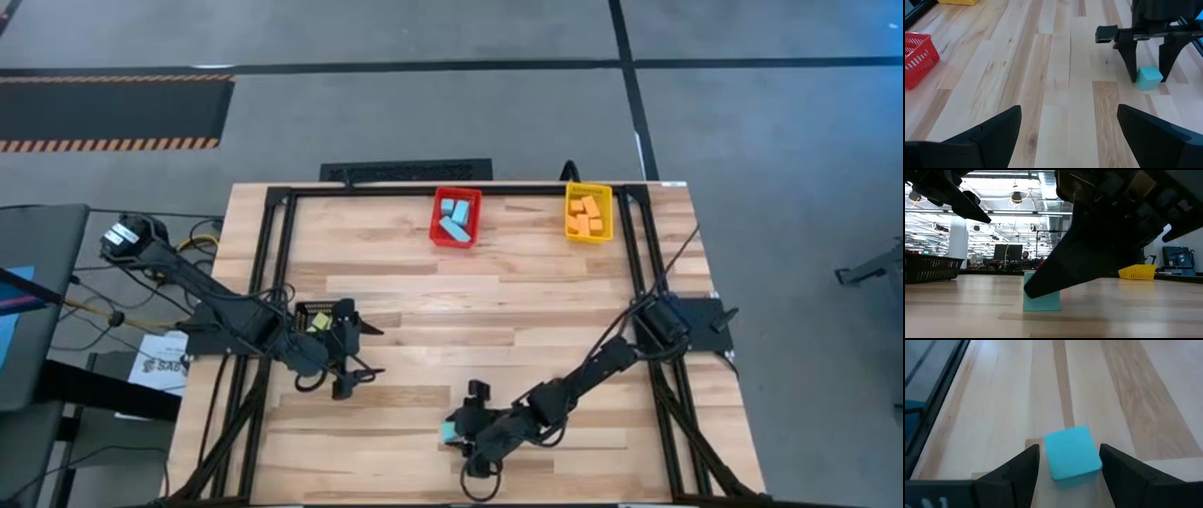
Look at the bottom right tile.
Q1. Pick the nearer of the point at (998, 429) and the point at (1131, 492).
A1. point at (1131, 492)

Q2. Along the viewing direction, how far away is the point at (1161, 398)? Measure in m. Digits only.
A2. 0.121

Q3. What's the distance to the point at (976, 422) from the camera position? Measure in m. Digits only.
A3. 0.126

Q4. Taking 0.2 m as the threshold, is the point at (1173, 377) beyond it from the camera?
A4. No

